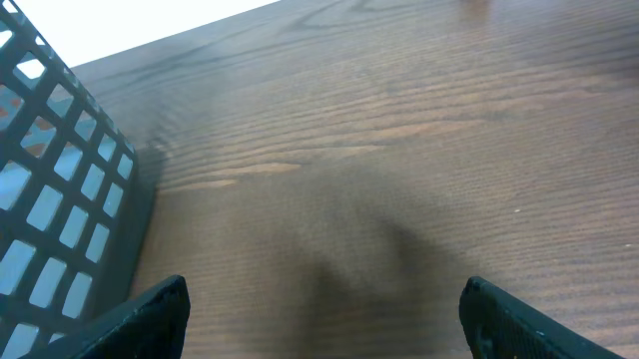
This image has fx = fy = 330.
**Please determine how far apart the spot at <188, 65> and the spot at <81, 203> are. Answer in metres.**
0.290 m

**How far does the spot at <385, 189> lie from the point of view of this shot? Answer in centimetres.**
24.9 cm

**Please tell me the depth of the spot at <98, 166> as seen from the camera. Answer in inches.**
9.1 in

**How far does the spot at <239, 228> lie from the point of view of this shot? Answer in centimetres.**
26.2 cm

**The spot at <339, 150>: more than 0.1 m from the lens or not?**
yes

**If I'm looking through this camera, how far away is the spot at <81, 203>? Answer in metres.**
0.211 m

